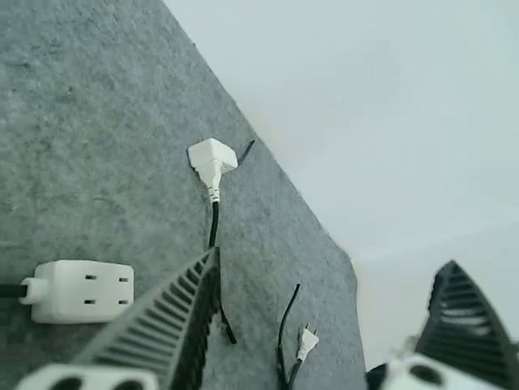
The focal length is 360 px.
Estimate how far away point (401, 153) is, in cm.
55.3
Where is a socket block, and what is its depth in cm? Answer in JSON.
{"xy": [82, 291], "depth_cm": 17.8}
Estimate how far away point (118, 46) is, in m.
0.298
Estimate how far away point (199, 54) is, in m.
0.436
